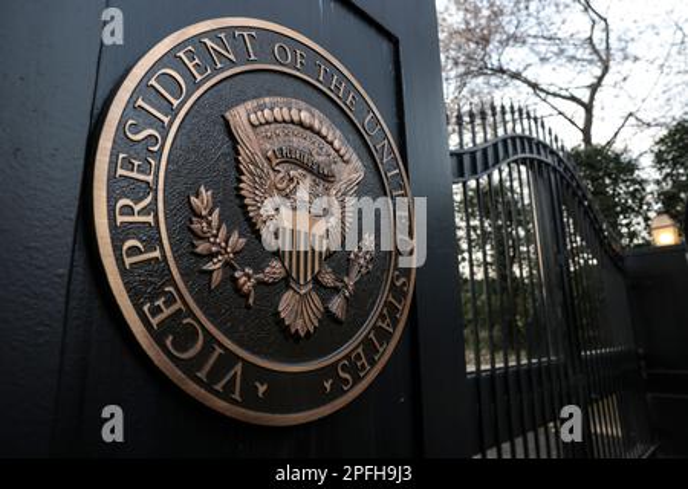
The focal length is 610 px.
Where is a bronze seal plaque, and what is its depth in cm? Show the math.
Location: (253, 220)
Edge pixels: (204, 22), (301, 422)
Apparent size = √((301 - 204)² + (422 - 22)²) = 412 px
Actual size ≈ 60.8 cm
Depth = focal length · actual size / apparent size = 610 · 60.8 / 412 = 90.0 cm
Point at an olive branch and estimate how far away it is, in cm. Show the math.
Location: (225, 248)
Edge pixels: (190, 196), (254, 295)
Apparent size = √((254 - 190)² + (295 - 196)²) = 118 px
Actual size ≈ 16.5 cm
Depth = focal length · actual size / apparent size = 610 · 16.5 / 118 = 85.3 cm
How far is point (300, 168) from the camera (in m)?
0.98
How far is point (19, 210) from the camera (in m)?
0.69
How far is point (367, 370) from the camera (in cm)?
101.6
